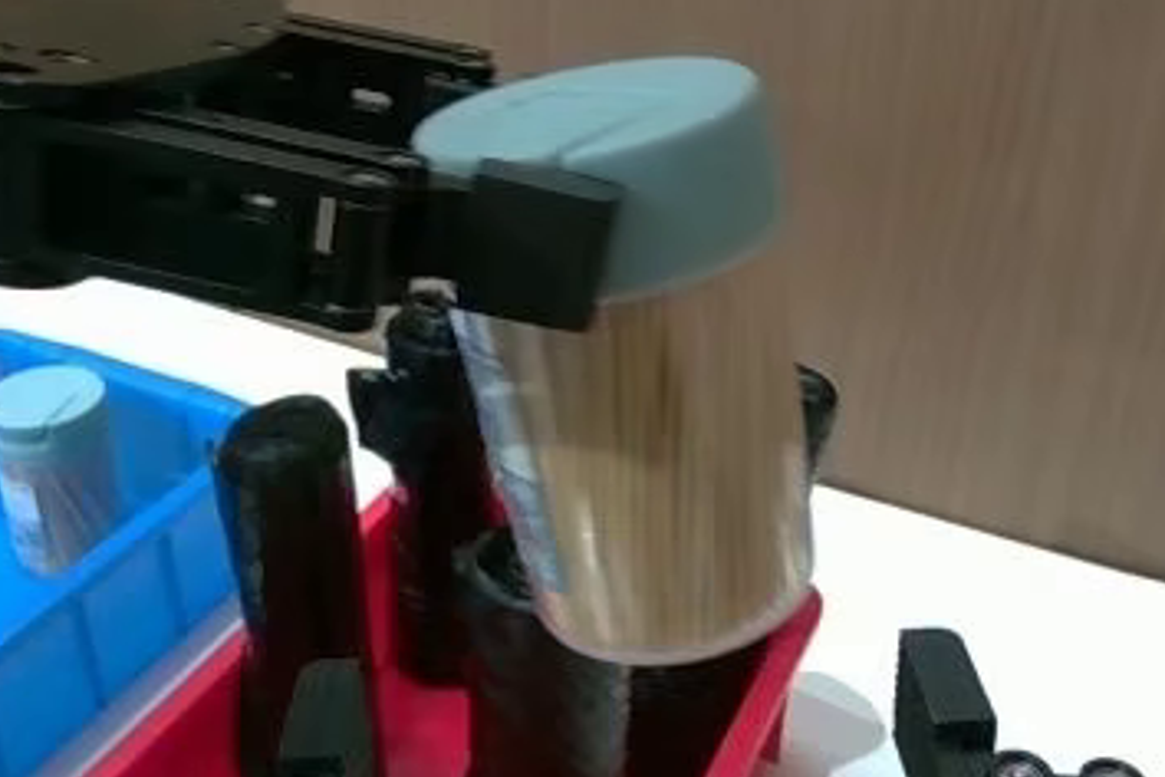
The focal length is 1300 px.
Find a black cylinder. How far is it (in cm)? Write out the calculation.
Pixel: (284, 465)
Edges: (242, 597), (364, 587)
Span in pixels = √((364 − 242)² + (597 − 587)²) = 122 px
Physical span ≈ 3.7 cm
Distance from the camera = focal length × physical span / span in pixels = 1300 × 3.7 / 122 = 39.4 cm
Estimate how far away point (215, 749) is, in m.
0.43
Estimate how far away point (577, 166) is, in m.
0.16
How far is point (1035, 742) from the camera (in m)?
0.51
